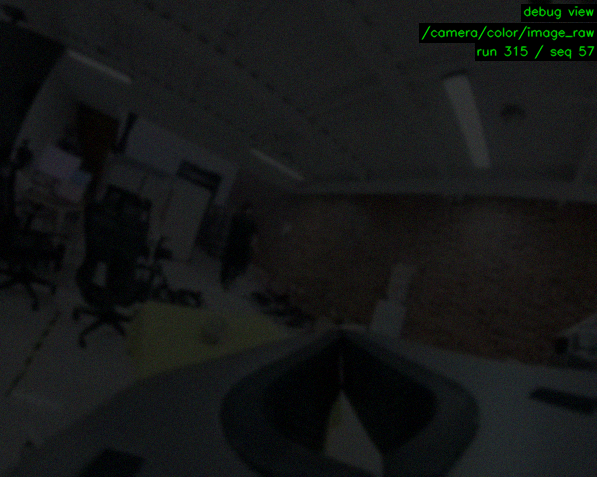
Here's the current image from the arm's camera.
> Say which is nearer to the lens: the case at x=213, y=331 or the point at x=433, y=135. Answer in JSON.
{"estimate": "case at x=213, y=331"}
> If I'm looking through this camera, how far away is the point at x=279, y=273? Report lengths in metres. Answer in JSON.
{"estimate_m": 4.8}
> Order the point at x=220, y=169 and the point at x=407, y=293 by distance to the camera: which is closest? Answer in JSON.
{"estimate": "point at x=407, y=293"}
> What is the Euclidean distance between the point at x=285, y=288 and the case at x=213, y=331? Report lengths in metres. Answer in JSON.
{"estimate_m": 3.9}
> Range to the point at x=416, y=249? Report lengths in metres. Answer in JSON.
{"estimate_m": 2.6}
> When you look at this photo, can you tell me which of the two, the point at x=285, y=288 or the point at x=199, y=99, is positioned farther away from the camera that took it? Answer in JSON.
{"estimate": "point at x=285, y=288"}
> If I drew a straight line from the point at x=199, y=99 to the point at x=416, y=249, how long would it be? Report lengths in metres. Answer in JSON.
{"estimate_m": 4.2}
